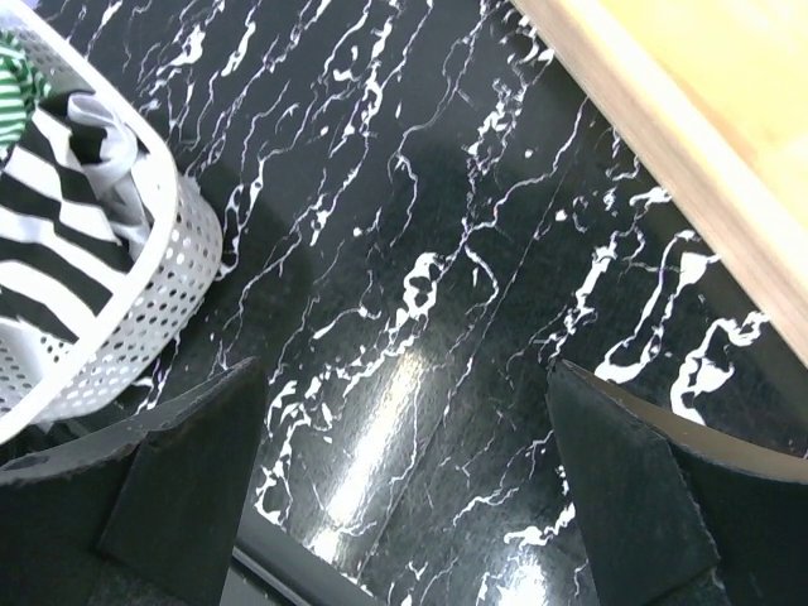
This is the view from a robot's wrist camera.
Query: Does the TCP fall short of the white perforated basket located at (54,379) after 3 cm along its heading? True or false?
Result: true
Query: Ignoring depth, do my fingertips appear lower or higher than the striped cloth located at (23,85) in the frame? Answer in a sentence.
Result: In the frame, the fingertips appear lower than the striped cloth located at (23,85).
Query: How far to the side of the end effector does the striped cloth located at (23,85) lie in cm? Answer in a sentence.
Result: The side offset from the fingertips to the striped cloth located at (23,85) works out to 29.9 cm to the left.
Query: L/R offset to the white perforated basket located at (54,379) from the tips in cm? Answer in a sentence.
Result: The lateral shift required before the jaws line up with the white perforated basket located at (54,379) is 20.6 cm to the left.
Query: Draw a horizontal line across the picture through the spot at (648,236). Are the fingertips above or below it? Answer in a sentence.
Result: The fingertips appear below the spot at (648,236) in the picture.
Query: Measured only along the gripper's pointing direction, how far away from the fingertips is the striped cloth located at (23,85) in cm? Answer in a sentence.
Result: In the gripper's forward direction, the gap from the tips to the striped cloth located at (23,85) measures 30.0 cm.
